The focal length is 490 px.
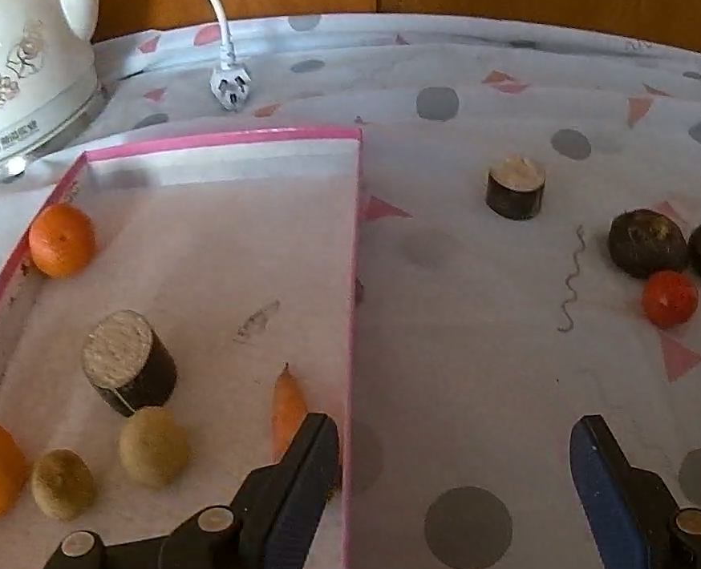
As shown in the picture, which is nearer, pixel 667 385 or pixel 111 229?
pixel 667 385

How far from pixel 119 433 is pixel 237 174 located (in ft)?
0.536

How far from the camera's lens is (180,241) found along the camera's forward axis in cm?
25.3

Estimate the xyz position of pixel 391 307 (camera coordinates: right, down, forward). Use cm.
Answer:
(1.8, 1.0, 22.0)

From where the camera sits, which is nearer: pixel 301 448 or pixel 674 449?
pixel 301 448

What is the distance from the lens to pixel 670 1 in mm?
381

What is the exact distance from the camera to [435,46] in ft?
1.328

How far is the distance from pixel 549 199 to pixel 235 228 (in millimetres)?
181

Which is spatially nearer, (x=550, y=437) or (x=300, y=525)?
(x=300, y=525)

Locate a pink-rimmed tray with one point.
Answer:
(344,248)

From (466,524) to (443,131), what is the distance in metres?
0.253

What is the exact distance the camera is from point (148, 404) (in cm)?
18.1

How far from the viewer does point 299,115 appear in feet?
1.071

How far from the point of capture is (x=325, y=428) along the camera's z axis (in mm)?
110

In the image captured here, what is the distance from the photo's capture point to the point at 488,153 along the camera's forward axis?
304 millimetres

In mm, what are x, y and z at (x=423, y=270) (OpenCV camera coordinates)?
(35, -7, 235)

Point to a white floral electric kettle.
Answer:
(8, 79)

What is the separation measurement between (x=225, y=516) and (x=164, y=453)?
9.1 centimetres

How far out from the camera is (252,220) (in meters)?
0.260
